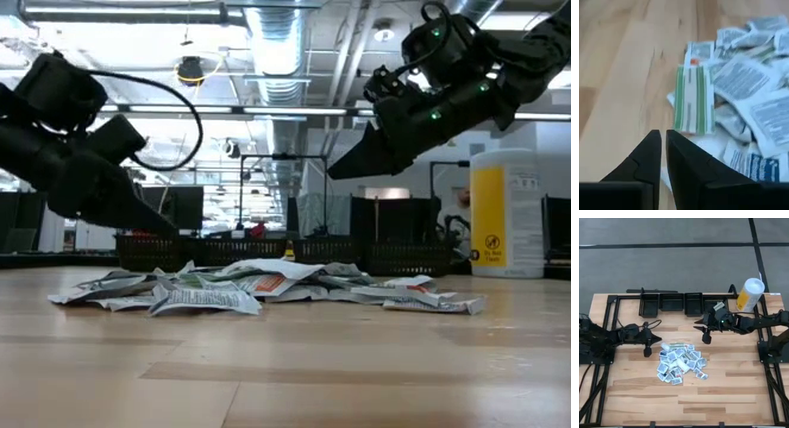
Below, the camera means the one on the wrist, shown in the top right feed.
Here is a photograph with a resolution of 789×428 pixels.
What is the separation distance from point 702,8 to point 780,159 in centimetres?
26.4

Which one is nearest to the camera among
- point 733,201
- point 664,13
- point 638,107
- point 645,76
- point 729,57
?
point 733,201

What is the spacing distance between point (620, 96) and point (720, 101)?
9.3 cm

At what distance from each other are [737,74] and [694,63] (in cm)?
5.2

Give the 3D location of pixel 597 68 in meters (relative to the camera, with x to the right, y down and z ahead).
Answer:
(-0.096, -0.041, 0.225)

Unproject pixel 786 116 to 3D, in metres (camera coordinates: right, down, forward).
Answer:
(0.077, 0.009, 0.179)

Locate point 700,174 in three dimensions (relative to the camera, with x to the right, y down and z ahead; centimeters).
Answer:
(0.5, 2.0, 6.5)

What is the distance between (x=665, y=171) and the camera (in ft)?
0.51

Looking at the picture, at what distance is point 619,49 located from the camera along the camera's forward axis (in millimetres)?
253

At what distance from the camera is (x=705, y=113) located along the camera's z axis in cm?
18.5

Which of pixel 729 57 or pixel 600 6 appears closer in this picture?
pixel 729 57

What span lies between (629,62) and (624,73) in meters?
0.02

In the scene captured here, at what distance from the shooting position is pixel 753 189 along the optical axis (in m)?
0.04

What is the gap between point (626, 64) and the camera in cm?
23.4

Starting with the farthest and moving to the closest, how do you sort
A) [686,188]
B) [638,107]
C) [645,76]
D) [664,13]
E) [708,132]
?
[664,13]
[645,76]
[638,107]
[708,132]
[686,188]

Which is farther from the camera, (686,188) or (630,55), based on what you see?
(630,55)

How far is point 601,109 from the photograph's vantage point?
0.611 ft

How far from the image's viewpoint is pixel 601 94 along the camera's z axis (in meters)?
0.20

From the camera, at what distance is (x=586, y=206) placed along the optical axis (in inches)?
1.31

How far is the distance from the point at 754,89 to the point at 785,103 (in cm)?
2.5

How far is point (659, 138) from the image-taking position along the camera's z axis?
9.4 centimetres

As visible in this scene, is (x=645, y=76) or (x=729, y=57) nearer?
(x=645, y=76)

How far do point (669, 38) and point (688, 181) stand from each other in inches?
9.31
